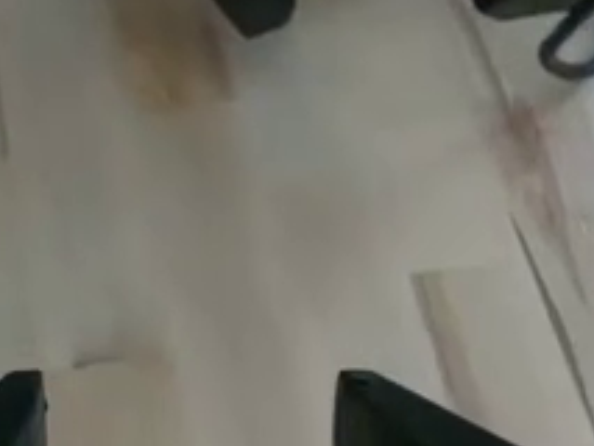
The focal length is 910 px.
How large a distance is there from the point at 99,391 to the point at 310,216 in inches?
3.91

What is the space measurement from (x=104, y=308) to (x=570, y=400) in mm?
157

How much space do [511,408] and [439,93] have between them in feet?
0.41

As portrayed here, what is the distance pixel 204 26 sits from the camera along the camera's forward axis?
14.28 inches

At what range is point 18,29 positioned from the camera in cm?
34.7

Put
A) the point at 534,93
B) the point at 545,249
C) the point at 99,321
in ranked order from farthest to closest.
the point at 534,93 > the point at 545,249 > the point at 99,321

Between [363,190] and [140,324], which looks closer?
[140,324]

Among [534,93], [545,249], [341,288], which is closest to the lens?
[341,288]

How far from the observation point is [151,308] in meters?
0.31

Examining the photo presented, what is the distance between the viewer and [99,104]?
0.34m

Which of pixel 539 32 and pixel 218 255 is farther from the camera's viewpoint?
pixel 539 32

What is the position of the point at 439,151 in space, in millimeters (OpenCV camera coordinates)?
(51, -26, 354)

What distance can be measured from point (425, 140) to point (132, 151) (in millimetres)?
110

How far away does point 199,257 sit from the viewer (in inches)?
12.51

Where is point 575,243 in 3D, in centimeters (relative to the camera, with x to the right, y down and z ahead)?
(9.7, 0.8, 34.7)

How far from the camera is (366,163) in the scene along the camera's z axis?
1.138 ft

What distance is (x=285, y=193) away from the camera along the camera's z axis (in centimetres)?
33.5

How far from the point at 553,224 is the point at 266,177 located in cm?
10.4

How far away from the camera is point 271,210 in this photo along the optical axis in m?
0.33

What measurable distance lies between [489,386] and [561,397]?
24 mm

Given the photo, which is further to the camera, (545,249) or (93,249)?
(545,249)

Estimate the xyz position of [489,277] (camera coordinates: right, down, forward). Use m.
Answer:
(0.065, 0.019, 0.335)

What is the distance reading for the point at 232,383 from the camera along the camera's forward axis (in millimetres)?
300
